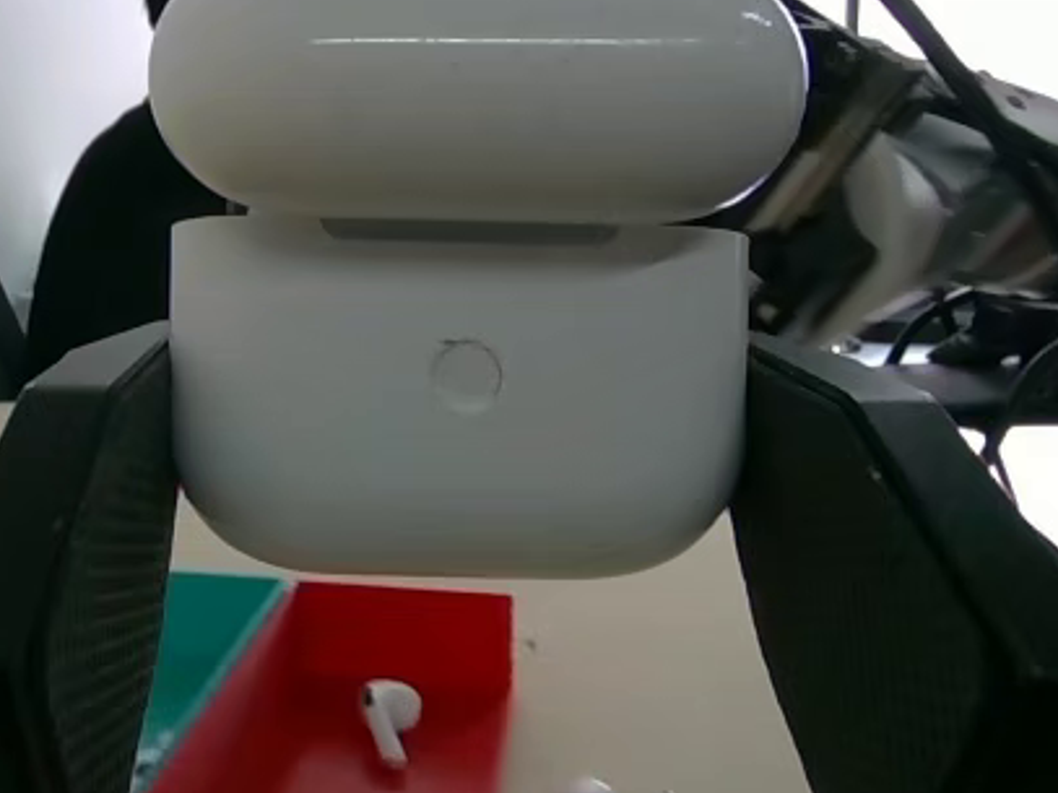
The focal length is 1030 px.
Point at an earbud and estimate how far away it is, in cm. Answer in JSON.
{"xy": [391, 705], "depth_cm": 34.1}
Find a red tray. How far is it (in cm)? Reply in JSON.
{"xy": [282, 752], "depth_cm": 33.2}
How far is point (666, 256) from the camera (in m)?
0.087
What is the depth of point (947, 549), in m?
0.062
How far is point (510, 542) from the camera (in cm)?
8.7
